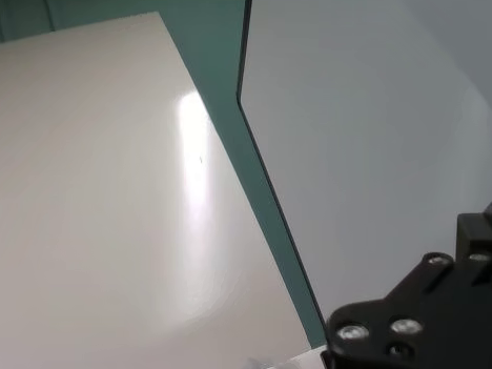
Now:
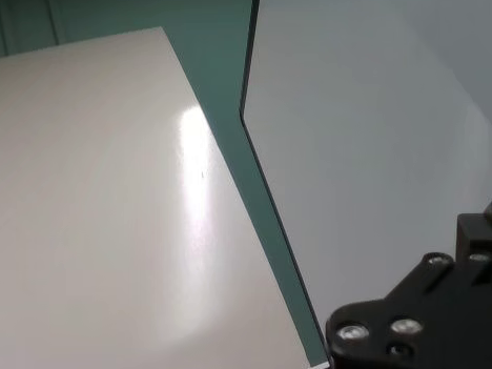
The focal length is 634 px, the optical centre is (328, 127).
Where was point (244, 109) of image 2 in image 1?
[241, 94]
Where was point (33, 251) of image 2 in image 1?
[33, 238]
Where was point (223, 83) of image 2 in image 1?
[220, 68]
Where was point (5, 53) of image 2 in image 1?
[1, 39]
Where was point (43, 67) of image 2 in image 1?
[39, 54]
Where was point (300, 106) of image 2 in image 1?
[296, 91]
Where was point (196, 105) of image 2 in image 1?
[193, 90]
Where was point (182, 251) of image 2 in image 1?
[182, 237]
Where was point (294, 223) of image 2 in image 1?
[293, 208]
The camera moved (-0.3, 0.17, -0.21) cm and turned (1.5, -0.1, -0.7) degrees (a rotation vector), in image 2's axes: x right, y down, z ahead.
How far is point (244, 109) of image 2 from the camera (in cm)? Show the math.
Same point in image 1: (241, 94)
Lens distortion: small
Corrected for the turn = (241, 94) rotated by (-1.5, 0.1, 0.7) degrees = (243, 110)
Shift in x = 243 - 244 = -1 px, too small to triangulate
Estimated depth ≈ 99.5 cm
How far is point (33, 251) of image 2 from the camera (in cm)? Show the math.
Same point in image 1: (33, 238)
Lens distortion: small
Corrected for the turn = (33, 238) rotated by (-1.5, 0.1, 0.7) degrees = (31, 251)
Shift in x = 31 - 33 = -2 px, too small to triangulate
Estimated depth ≈ 137.0 cm
